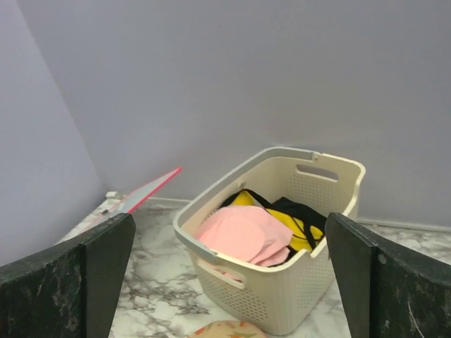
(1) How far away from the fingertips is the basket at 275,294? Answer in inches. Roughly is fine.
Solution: The separation between the fingertips and the basket at 275,294 measures 16 inches.
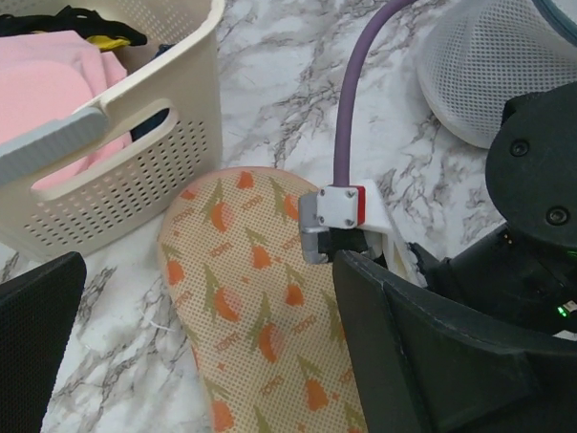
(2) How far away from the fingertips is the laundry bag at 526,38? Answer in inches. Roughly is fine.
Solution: The separation between the fingertips and the laundry bag at 526,38 measures 15 inches.
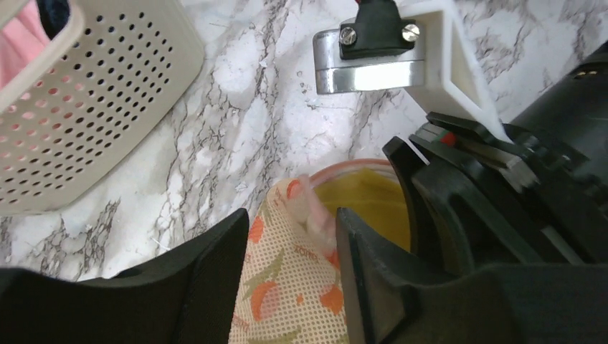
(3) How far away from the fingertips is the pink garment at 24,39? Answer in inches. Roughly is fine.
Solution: The separation between the fingertips and the pink garment at 24,39 measures 9 inches.
